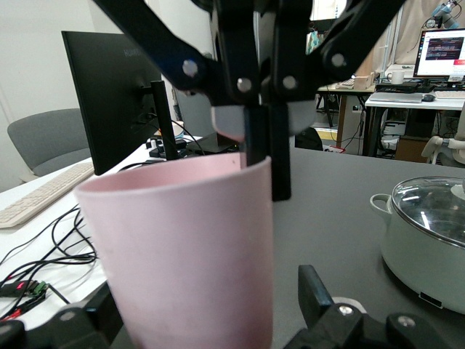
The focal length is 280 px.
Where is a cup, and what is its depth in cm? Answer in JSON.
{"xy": [182, 228], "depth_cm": 8.1}
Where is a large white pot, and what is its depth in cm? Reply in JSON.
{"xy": [423, 212], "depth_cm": 46.2}
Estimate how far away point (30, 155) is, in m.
1.506
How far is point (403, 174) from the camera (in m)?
0.899
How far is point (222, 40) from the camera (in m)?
0.103
